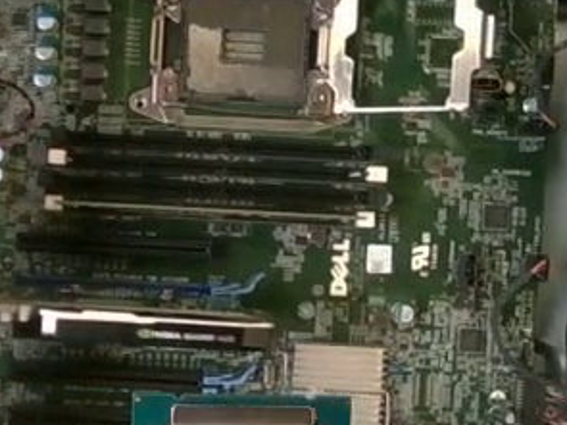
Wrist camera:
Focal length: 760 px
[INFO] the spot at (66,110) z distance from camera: 0.35 m
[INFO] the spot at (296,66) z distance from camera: 0.36 m
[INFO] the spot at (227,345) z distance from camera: 0.29 m
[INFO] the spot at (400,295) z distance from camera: 0.37 m
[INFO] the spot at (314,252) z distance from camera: 0.36 m
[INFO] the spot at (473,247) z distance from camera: 0.37 m
